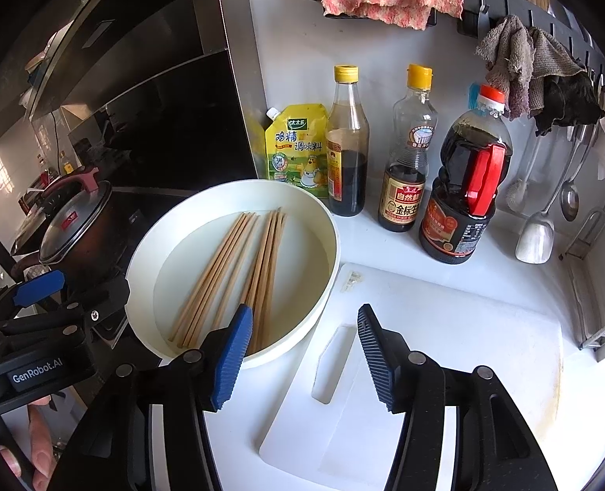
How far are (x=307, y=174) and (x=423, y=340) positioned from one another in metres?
0.330

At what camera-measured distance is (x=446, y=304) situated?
0.865ft

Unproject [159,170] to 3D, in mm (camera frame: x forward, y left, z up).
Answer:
(497, 351, 186)

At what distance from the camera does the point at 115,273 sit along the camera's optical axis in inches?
12.15

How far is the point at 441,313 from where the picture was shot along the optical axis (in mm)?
257

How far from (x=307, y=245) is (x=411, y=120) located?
220 millimetres

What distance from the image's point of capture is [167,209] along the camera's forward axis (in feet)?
1.638

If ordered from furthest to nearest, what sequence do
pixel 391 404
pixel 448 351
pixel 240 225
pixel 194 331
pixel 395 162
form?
1. pixel 240 225
2. pixel 395 162
3. pixel 194 331
4. pixel 448 351
5. pixel 391 404

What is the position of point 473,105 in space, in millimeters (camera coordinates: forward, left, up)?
(204, -210, 177)

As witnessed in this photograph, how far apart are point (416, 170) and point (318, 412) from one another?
320mm

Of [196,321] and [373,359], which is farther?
[196,321]

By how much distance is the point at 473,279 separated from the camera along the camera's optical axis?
29.7cm

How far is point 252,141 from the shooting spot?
0.380 m

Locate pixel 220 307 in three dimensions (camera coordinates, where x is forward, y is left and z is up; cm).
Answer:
(28.2, 10.2, -7.6)

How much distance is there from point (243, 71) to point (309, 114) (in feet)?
0.451

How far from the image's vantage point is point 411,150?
273 mm

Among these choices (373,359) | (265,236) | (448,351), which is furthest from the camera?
(265,236)

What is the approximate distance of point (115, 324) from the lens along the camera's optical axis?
0.965 feet

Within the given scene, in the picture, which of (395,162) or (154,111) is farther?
(154,111)

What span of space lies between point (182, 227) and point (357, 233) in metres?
0.289

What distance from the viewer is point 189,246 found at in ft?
1.190

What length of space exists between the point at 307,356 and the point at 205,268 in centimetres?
19.0

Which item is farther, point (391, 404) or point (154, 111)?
point (154, 111)
